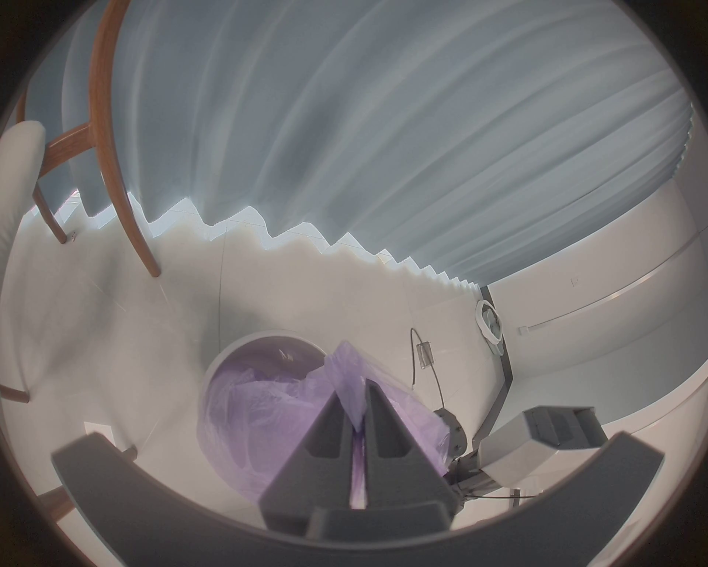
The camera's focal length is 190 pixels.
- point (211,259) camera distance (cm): 44.0
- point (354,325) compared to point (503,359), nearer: point (354,325)
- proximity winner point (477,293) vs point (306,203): point (306,203)
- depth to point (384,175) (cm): 44.5
